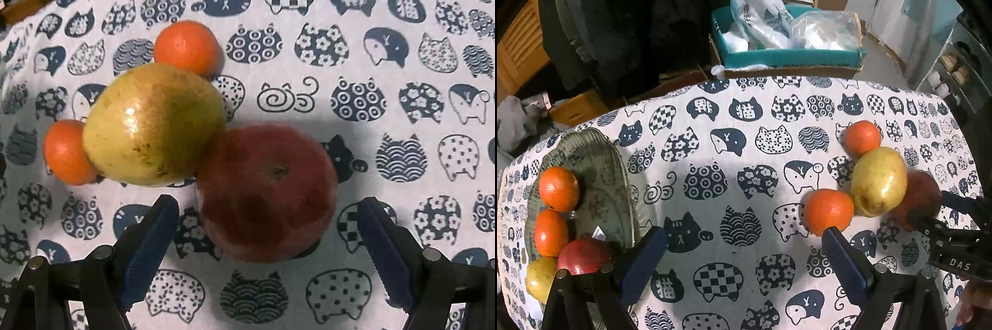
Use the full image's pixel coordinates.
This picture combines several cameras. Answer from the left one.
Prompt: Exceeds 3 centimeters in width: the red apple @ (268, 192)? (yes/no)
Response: yes

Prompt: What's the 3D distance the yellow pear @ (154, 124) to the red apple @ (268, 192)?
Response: 5.9 centimeters

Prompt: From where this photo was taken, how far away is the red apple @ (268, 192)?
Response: 10.1 centimeters

